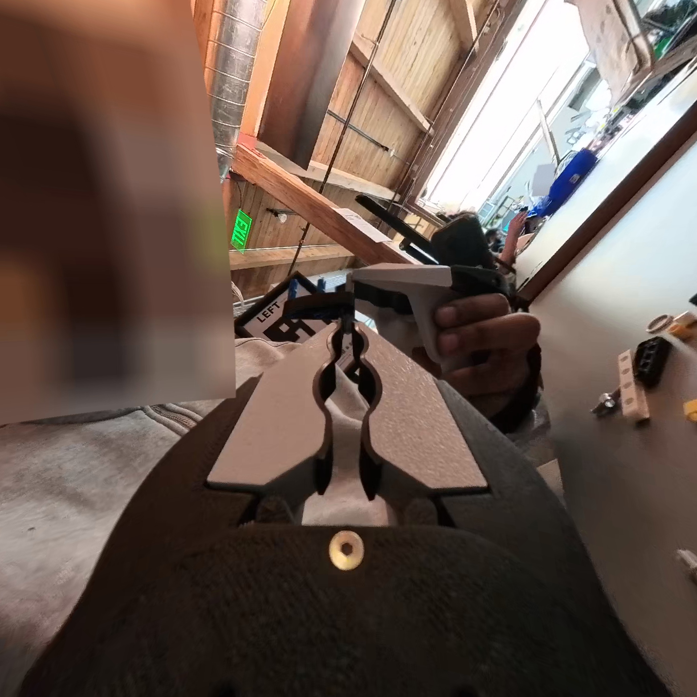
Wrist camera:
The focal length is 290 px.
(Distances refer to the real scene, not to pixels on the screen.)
<question>Distance between the spot at (435, 630) and the spot at (444, 9) please</question>
<answer>6.202 m.</answer>
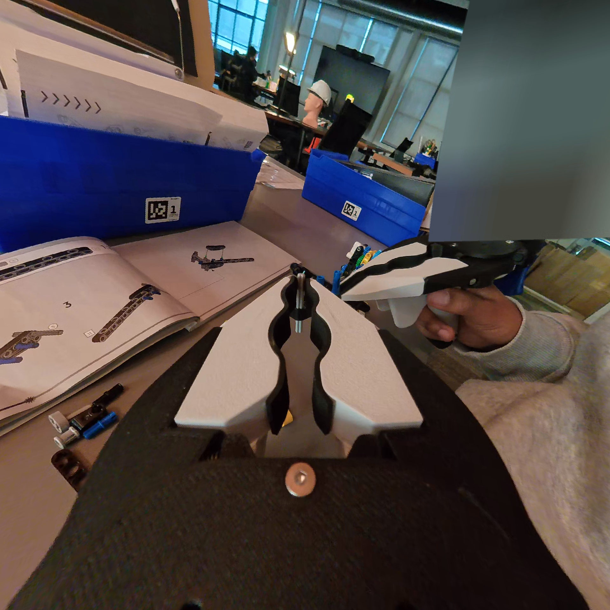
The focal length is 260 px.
<question>Distance between the spot at (268, 144) and the spot at (564, 384) please</question>
<answer>4.185 m.</answer>
